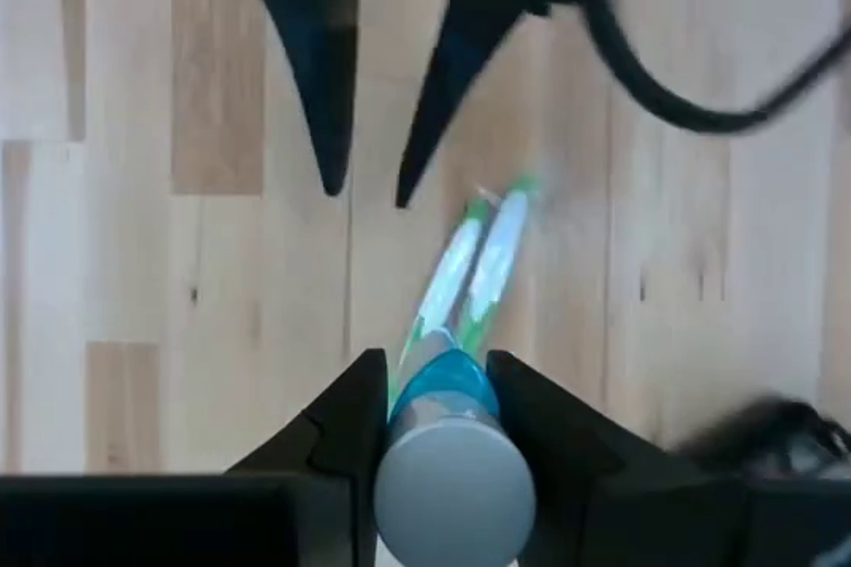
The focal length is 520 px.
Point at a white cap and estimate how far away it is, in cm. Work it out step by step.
Position in the image: (455, 487)
Edge pixels: (374, 492), (533, 492)
Size in the image = 533 - 374 = 159 px
Actual size ≈ 2.1 cm
Distance = focal length * actual size / size in the image = 520 * 2.1 / 159 = 6.9 cm
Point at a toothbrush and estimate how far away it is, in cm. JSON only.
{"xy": [498, 258], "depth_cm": 23.2}
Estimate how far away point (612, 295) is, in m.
0.241
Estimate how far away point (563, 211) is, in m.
0.241
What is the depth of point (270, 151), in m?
0.248
